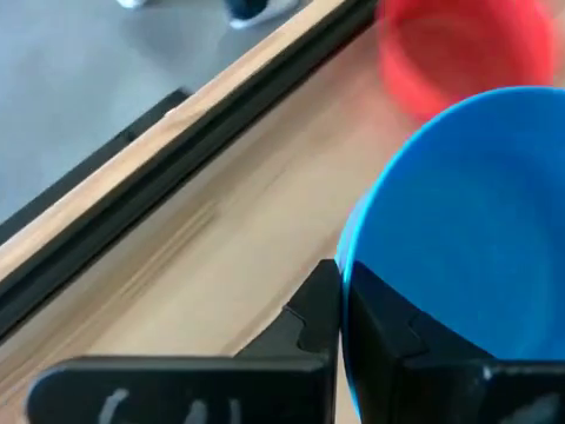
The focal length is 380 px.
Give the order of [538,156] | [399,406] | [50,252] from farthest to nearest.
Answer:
[50,252], [538,156], [399,406]

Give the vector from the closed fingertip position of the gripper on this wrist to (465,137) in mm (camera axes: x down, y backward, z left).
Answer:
(-44, -9, -40)

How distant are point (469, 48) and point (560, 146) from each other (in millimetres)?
168

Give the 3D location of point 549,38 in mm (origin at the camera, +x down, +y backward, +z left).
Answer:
(-115, -238, -176)

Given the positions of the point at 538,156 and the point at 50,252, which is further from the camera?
the point at 50,252

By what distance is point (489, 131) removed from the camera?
116mm

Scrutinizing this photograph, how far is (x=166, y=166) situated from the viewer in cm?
21.4

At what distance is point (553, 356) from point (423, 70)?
0.189 metres

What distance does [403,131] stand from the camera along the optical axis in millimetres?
239

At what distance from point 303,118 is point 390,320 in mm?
186

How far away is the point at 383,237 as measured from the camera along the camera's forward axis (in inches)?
4.87

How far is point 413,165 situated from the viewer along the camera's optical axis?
11.9cm

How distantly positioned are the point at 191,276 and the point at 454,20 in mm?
245

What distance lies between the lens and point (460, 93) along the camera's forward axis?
24.5 cm

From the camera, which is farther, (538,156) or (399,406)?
(538,156)

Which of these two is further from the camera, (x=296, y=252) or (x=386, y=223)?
(x=296, y=252)

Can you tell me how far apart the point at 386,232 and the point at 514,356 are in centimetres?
6.9

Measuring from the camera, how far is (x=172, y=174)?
218mm

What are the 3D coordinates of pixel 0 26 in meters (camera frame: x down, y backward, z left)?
(-0.522, -1.134, 0.791)

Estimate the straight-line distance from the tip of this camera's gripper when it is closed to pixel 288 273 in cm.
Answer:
10.9

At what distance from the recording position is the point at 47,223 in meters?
0.200

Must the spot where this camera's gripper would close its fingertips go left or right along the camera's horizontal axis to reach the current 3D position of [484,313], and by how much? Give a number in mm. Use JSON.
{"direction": "right", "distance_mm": 57}

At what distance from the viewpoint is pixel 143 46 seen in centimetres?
113.1

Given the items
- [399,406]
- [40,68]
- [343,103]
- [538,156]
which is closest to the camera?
[399,406]

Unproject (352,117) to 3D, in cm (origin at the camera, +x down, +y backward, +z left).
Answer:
(-6.0, -23.9, -4.5)

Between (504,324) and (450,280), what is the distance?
2.7cm

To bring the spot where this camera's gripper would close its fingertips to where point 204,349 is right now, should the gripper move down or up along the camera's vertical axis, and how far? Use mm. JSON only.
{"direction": "down", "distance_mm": 53}
